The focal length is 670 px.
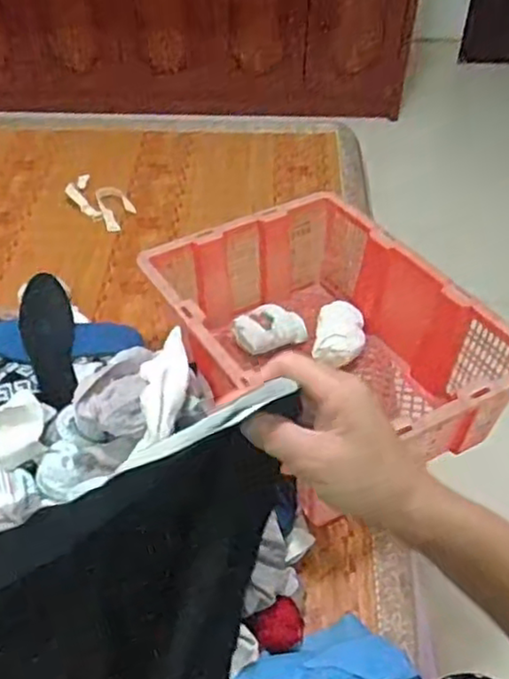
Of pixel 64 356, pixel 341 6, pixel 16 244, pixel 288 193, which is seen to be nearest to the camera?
pixel 64 356

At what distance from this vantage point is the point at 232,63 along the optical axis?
85.59 inches

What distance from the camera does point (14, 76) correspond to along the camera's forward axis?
235.4 cm

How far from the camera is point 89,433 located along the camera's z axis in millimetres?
804

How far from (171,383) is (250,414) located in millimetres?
373

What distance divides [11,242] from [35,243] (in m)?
0.045

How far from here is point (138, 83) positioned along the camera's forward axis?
2.304 m

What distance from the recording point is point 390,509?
1.212ft

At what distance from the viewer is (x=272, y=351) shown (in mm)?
1016

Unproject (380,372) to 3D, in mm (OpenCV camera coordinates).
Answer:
(189, 52, 1015)

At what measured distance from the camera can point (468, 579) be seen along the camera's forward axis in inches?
14.92

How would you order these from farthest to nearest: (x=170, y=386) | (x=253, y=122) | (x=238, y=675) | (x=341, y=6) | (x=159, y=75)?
(x=159, y=75) > (x=341, y=6) > (x=253, y=122) > (x=170, y=386) > (x=238, y=675)

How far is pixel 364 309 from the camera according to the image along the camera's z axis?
106.3 cm

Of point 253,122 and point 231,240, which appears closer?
point 231,240

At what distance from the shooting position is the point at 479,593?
1.257 ft

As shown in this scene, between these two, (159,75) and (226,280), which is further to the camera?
(159,75)

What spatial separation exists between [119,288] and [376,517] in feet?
2.801

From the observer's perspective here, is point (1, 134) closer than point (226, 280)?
No

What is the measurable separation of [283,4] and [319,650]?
72.65 inches

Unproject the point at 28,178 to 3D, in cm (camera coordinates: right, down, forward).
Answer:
(-45.5, -31.6, 138.4)

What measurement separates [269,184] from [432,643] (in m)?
0.920

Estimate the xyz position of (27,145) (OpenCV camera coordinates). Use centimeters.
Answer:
(-47.2, -39.5, 143.9)

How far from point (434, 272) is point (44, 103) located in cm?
184.0
